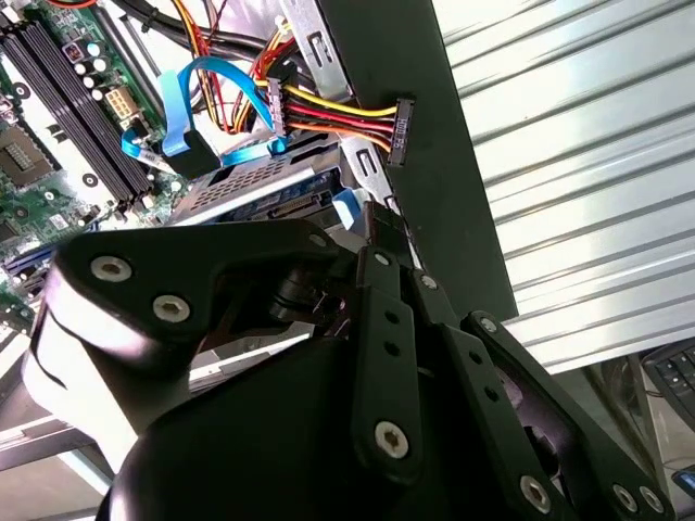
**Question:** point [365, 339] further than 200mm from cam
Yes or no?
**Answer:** No.

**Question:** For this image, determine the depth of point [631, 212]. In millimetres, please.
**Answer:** Approx. 379mm.

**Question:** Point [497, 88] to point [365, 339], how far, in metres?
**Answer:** Approx. 0.304m.

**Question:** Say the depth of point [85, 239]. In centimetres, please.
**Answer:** Approx. 7.5cm.

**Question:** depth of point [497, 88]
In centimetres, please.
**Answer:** Approx. 32.5cm.

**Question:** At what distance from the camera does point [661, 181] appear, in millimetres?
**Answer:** Approx. 364mm.

